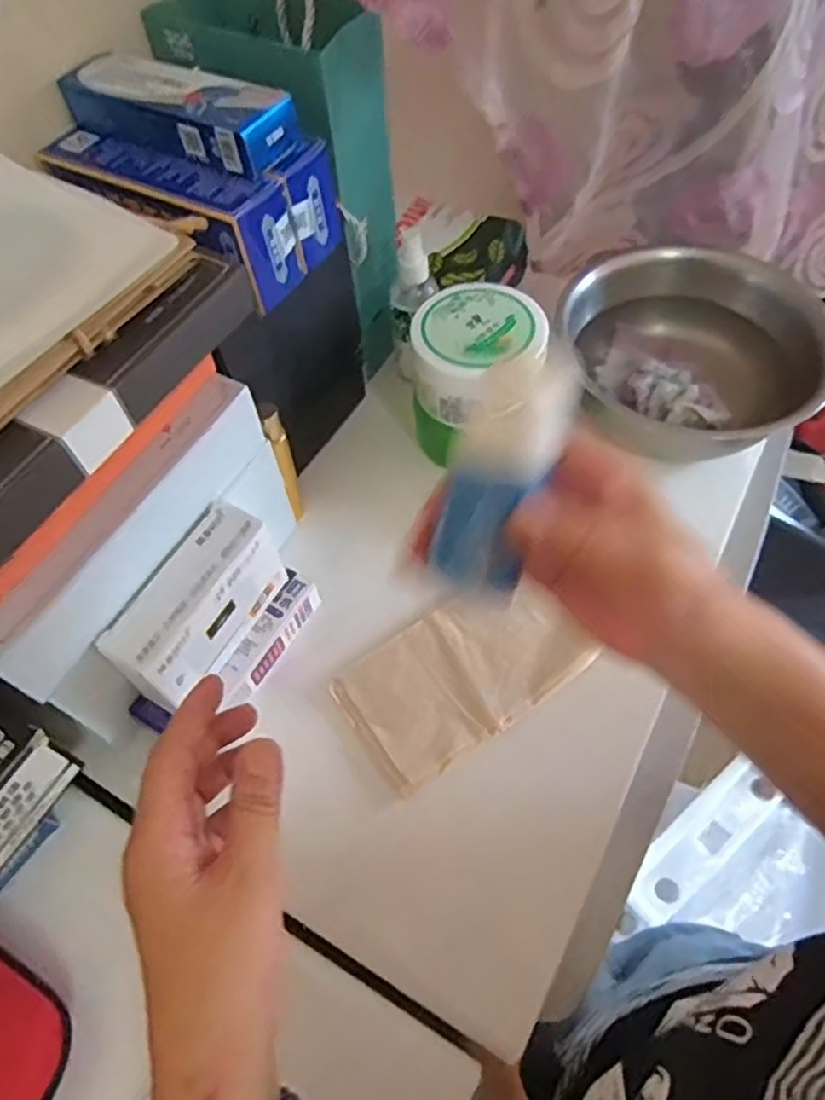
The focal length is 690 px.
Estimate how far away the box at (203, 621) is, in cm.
41.4
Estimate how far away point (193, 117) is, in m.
0.371
